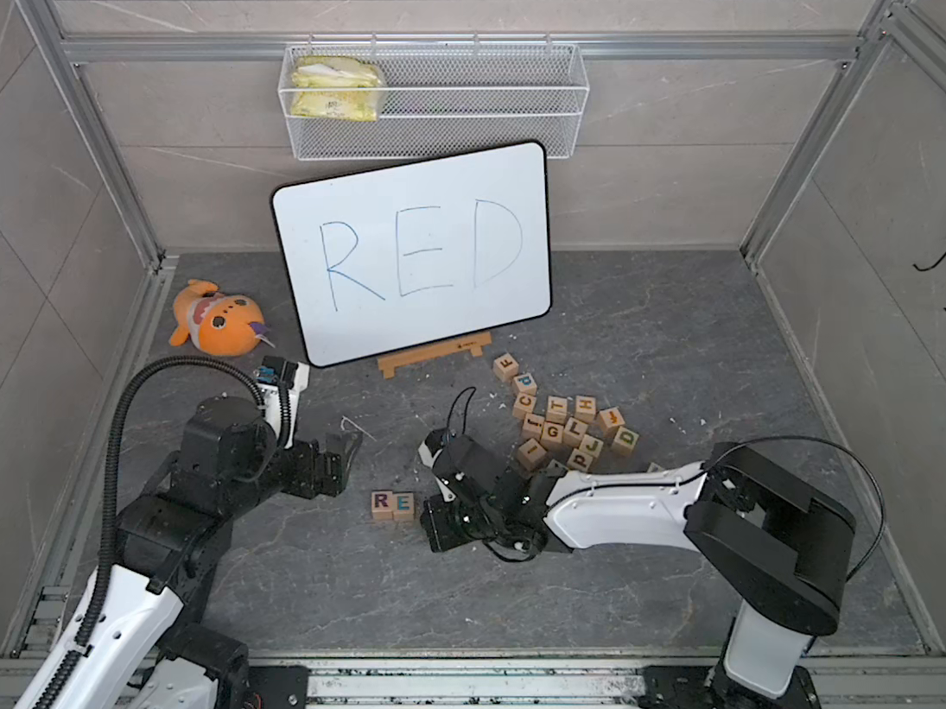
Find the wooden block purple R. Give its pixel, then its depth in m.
(385, 503), 0.884 m
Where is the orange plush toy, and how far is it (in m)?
(224, 325), 1.013 m
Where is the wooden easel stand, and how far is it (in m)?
(476, 345), 1.040 m
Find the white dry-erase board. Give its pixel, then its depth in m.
(391, 258), 0.953 m
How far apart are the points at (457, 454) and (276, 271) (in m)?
0.395
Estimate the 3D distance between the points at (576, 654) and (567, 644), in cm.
2.0
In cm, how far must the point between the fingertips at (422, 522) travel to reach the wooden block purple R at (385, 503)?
5.8
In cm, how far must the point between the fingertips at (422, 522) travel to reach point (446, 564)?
6.5
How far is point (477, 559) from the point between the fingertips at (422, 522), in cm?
9.0
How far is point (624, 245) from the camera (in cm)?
127.0
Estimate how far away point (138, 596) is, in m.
0.481
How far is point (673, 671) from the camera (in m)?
0.771
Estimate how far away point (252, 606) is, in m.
0.823
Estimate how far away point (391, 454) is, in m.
0.961
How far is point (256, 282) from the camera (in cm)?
119.1
